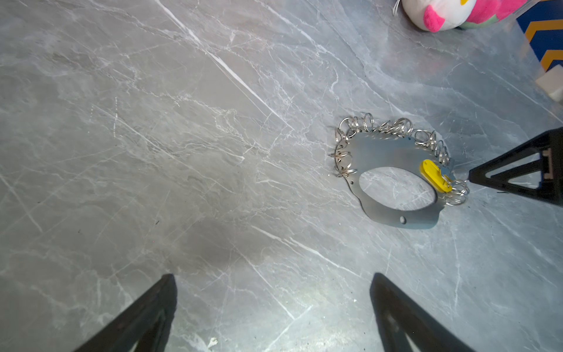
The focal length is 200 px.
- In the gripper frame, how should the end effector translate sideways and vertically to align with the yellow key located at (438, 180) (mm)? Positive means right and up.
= 220, -37
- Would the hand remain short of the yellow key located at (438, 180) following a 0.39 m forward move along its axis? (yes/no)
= No
